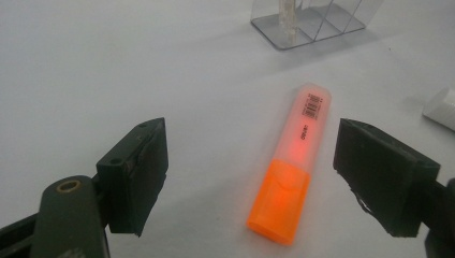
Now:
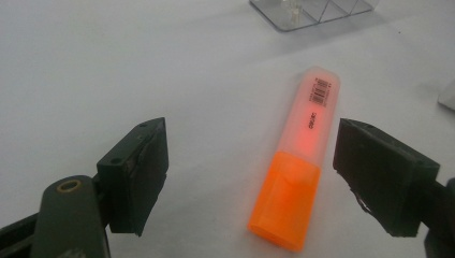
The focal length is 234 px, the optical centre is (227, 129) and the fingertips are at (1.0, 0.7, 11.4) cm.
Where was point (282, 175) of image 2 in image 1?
[276, 180]
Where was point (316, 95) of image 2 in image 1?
[308, 109]
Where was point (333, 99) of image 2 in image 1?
[324, 112]
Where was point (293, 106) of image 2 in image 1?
[288, 119]
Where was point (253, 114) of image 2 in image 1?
[252, 126]
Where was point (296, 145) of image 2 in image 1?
[289, 154]
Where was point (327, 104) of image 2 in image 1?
[318, 117]
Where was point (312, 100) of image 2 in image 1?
[305, 114]
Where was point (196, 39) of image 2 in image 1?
[202, 57]
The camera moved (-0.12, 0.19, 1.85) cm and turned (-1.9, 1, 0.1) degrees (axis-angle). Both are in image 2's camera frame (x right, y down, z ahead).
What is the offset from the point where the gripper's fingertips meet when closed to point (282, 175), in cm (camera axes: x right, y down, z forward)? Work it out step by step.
In image 1: (276, 180)
Lens distortion: small
Without the rotation = (276, 180) rotated by (1.9, -1, -0.1) degrees = (272, 172)
Shift in x = 272 - 282 = -10 px
Pixels from centre = 272 - 227 = 45 px
Depth = (focal length * move right - pixels from centre * move ahead) / shift = (234 * (-0.12) - 45 * 1.85) / (-10) = (-28.08 - 83.25) / (-10) = -111.33 / (-10) = 11.1 cm
Right of the camera = (x - centre x) * depth / focal length = (282 - 227) * 11.1 / 234 = 2.6 cm
Down from the camera = (y - centre y) * depth / focal length = (175 - 129) * 11.1 / 234 = 2.2 cm
Offset = (right, down, depth) - fingertips = (2.6, 2.2, 11.1) - (1.0, 0.7, 11.4) = (1.6, 1.5, -0.3) cm
Between the fingers? maybe
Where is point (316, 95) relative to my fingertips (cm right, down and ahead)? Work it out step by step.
In image 1: (308, 109)
Lens distortion: small
Without the rotation = (308, 109) rotated by (1.9, -1, -0.1) degrees = (304, 101)
Shift in x = 304 - 316 = -12 px
Pixels from centre = 304 - 227 = 77 px
Depth = (focal length * move right - pixels from centre * move ahead) / shift = (234 * (-0.12) - 77 * 1.85) / (-12) = (-28.08 - 142.45) / (-12) = -170.53 / (-12) = 14.2 cm
Right of the camera = (x - centre x) * depth / focal length = (316 - 227) * 14.2 / 234 = 5.4 cm
Down from the camera = (y - centre y) * depth / focal length = (95 - 129) * 14.2 / 234 = -2.1 cm
Offset = (right, down, depth) - fingertips = (5.4, -2.1, 14.2) - (1.0, 0.7, 11.4) = (4.4, -2.8, 2.8) cm
Between the fingers? no
